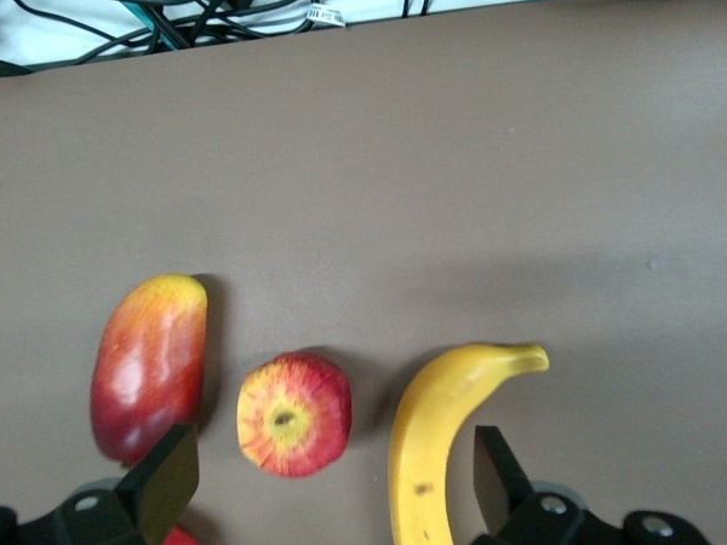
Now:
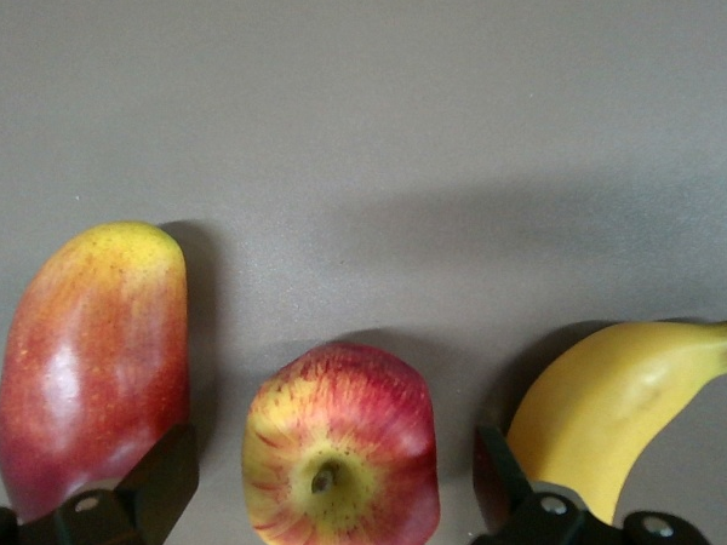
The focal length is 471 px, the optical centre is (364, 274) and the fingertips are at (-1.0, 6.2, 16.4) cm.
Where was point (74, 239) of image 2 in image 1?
[145, 283]
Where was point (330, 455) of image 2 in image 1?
[285, 406]
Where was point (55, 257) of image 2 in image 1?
[134, 293]
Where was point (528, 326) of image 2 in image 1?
[413, 347]
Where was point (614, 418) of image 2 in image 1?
[448, 397]
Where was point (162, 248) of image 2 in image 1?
[196, 291]
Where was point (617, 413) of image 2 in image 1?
[450, 394]
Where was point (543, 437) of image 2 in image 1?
[410, 406]
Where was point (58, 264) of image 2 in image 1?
[137, 297]
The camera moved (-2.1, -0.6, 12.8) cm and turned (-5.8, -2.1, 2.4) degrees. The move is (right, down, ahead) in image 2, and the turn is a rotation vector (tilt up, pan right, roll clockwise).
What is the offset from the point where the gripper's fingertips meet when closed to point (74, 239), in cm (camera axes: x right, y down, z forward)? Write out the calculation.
Match in image 1: (145, 283)
Lens distortion: small
Without the rotation = (145, 283) rotated by (5.8, 2.1, -2.4) degrees = (165, 244)
Shift in x = 165 − 74 = 91 px
Pixels from centre = 165 − 364 = -199 px
Depth = (focal length × move right − pixels from centre × move ahead) / shift = (471 × (-2.1) − (-199) × 12.8) / 91 = (-989.1 − (-2547.2)) / 91 = 1558.1 / 91 = 17.1 cm
Right of the camera ≈ -10.7 cm
Down from the camera ≈ -1.3 cm
Offset = (right, down, depth) − fingertips = (-10.7, -1.3, 17.1) − (-1.0, 6.2, 16.4) = (-9.7, -7.5, 0.7) cm
Would closing now pinch that exact spot? no
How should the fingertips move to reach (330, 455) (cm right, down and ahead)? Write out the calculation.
Match in image 1: (285, 406)
Lens distortion: small
Without the rotation = (285, 406) rotated by (5.8, 2.1, -2.4) degrees = (309, 358)
Shift in y = 358 − 455 = -97 px
Pixels from centre = 358 − 274 = 84 px
Depth = (focal length × move down − pixels from centre × move ahead) / shift = (471 × (-0.6) − 84 × 12.8) / (-97) = (-282.6 − 1075.2) / (-97) = -1357.8 / (-97) = 14.0 cm
Right of the camera = (x − centre x) × depth / focal length = (330 − 364) × 14.0 / 471 = -1.0 cm
Down from the camera = (y − centre y) × depth / focal length = (455 − 274) × 14.0 / 471 = 5.4 cm
Offset = (right, down, depth) − fingertips = (-1.0, 5.4, 14.0) − (-1.0, 6.2, 16.4) = (0.0, -0.8, -2.4) cm
Would closing now pinch that exact spot? maybe
